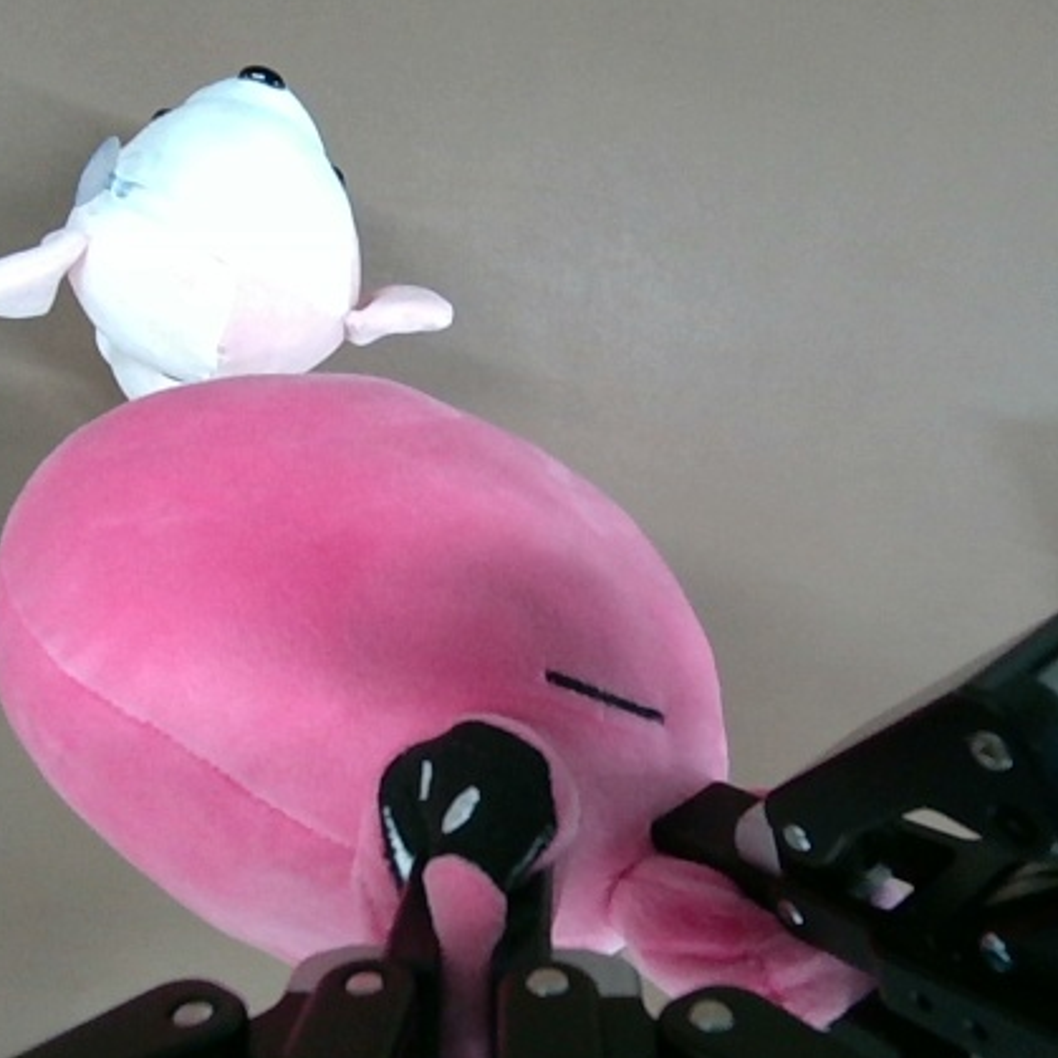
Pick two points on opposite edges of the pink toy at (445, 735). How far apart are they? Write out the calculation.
True span ≈ 11.1 cm
Endpoints: (253, 944), (637, 528)
Apparent span = √((637 - 253)² + (944 - 528)²) = 566 px
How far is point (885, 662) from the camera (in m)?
0.711
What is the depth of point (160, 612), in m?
0.178
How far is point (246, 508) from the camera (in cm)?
18.6
